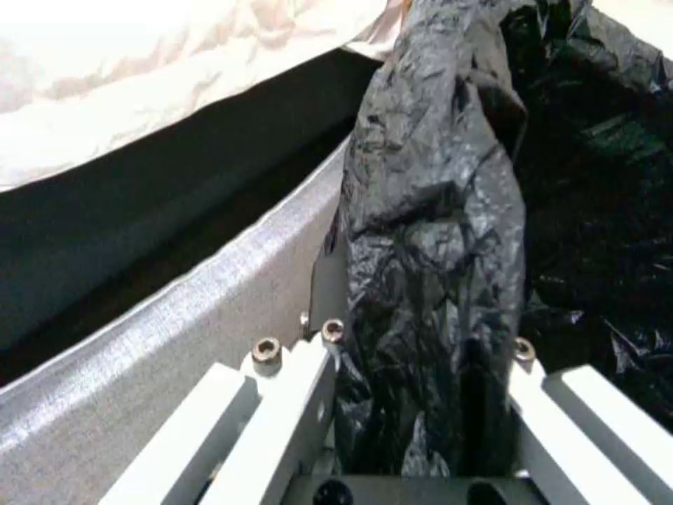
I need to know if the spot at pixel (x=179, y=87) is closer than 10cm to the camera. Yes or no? No
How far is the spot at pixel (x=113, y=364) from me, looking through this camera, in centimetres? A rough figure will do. Around 31cm.
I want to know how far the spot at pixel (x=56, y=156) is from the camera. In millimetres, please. Roughly 233mm.
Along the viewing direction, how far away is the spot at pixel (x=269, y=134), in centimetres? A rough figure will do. Close to 43cm.
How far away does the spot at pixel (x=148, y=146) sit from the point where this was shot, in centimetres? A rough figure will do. Close to 32cm.
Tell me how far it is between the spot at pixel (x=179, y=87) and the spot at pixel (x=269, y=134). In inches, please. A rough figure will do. Around 6in, point to point.
